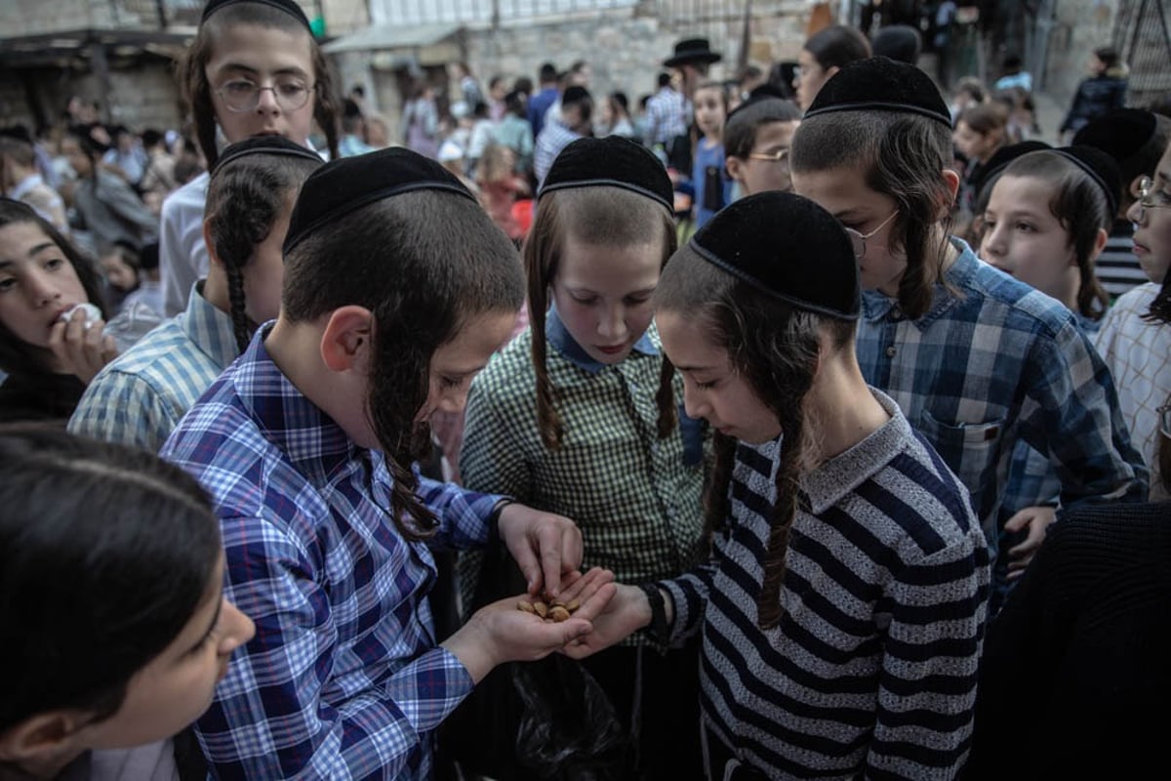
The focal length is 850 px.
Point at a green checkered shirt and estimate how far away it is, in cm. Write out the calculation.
Position in the image: (591, 452)
Endpoints: (491, 361), (695, 548)
Size in the image = √((695 - 491)² + (548 - 361)²) = 277 px
Real size ≈ 34.9 cm
Distance from the camera = focal length × real size / size in the image = 850 × 34.9 / 277 = 107.1 cm
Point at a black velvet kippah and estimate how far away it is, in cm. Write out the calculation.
Position in the image: (364, 186)
Endpoints: (289, 217), (444, 168)
Size in the image = √((444 - 289)² + (217 - 168)²) = 163 px
Real size ≈ 13.6 cm
Distance from the camera = focal length × real size / size in the image = 850 × 13.6 / 163 = 70.9 cm
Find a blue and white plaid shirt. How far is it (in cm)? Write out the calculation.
Position in the image: (1000, 387)
Endpoints: (867, 291), (1146, 492)
Size in the image = √((1146 - 867)² + (492 - 291)²) = 344 px
Real size ≈ 40.0 cm
Distance from the camera = focal length × real size / size in the image = 850 × 40.0 / 344 = 98.8 cm
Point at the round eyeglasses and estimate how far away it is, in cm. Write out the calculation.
Position in the image: (252, 92)
Endpoints: (217, 94), (311, 92)
Size in the image = √((311 - 217)² + (94 - 92)²) = 94 px
Real size ≈ 14.2 cm
Distance from the camera = focal length × real size / size in the image = 850 × 14.2 / 94 = 128.4 cm
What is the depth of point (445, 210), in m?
0.710
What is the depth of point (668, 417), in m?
1.087
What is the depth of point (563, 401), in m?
1.054
